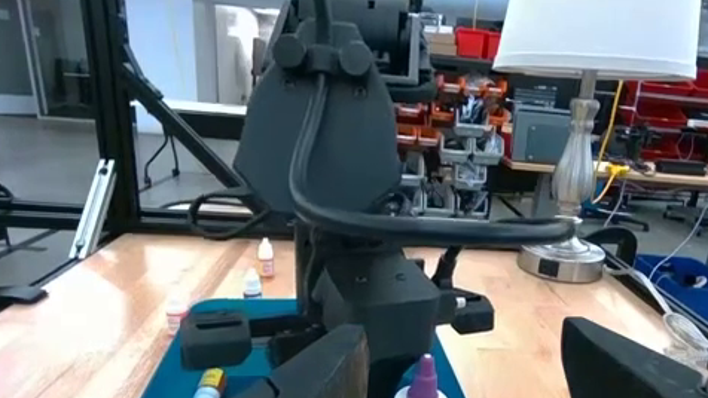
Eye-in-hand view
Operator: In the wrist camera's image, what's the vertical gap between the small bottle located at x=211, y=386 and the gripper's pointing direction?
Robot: 16.4 cm down
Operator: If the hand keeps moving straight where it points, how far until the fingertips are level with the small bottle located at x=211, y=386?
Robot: about 20.4 cm
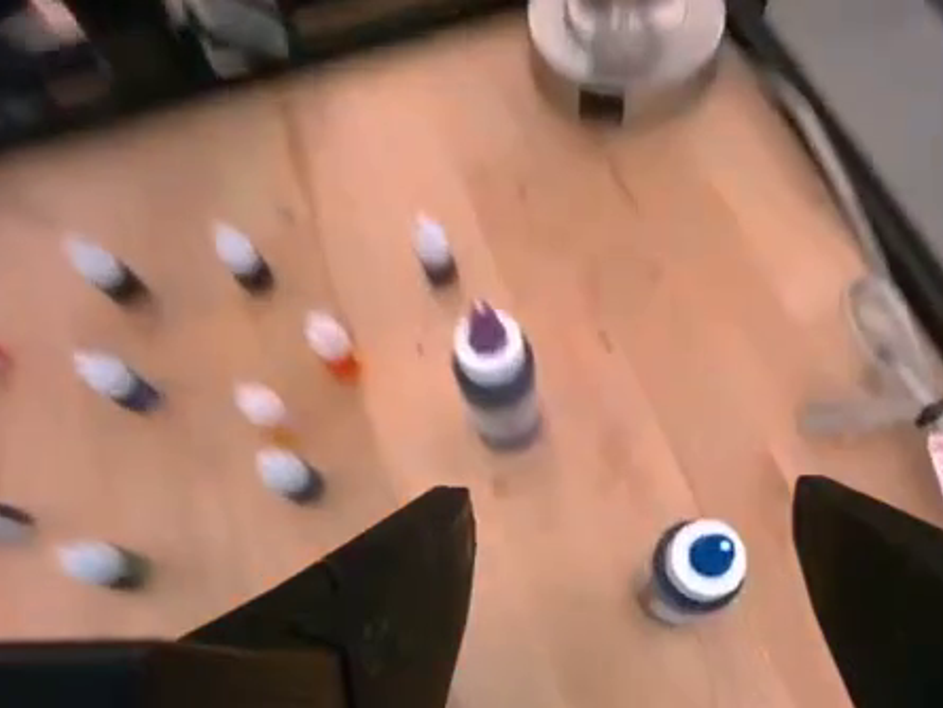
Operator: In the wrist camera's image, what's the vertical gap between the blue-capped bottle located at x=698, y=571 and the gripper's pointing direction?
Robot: 9.0 cm down
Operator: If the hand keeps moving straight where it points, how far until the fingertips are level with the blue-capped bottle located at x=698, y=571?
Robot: about 10.6 cm
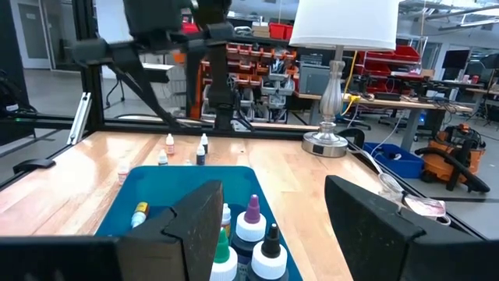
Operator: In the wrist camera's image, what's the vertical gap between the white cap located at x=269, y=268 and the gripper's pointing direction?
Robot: 10.0 cm down
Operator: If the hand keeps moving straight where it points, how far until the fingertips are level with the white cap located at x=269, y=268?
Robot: about 4.8 cm
